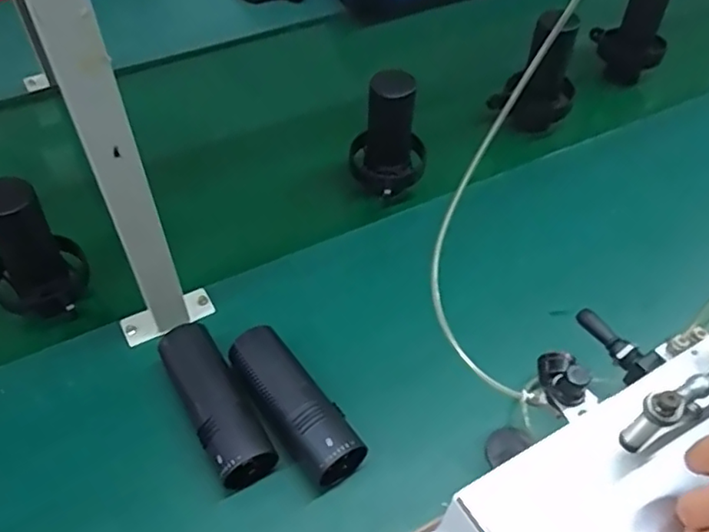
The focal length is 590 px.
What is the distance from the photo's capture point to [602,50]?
40.21 inches

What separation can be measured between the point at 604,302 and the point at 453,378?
217mm

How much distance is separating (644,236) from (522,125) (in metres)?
0.24

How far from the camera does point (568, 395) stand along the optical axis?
0.49 metres

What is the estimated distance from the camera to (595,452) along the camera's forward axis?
430mm

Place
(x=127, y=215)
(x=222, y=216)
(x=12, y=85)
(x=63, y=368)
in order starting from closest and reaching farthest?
(x=63, y=368), (x=127, y=215), (x=222, y=216), (x=12, y=85)

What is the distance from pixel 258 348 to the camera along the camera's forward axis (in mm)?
578

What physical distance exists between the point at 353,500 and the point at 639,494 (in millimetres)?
243

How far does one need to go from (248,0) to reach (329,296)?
786 millimetres

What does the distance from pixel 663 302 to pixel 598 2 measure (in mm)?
1157

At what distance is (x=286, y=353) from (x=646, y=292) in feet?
1.47

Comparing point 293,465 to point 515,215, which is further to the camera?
point 515,215

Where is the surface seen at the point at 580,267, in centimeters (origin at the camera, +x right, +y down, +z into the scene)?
(27.4, 0.3, 74.2)

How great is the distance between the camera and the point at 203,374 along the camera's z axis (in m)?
0.56

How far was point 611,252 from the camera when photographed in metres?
0.77

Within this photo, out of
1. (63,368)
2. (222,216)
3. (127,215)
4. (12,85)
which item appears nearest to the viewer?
(63,368)

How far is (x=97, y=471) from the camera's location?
548 mm

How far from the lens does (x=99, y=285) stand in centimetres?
70.1

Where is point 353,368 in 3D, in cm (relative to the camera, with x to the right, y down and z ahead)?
(-0.2, 11.3, 64.6)

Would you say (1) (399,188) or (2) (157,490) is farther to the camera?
(1) (399,188)

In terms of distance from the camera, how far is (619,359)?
544mm

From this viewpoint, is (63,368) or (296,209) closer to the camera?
(63,368)

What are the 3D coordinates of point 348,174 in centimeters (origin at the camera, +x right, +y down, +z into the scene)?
(-1.0, -12.6, 82.9)
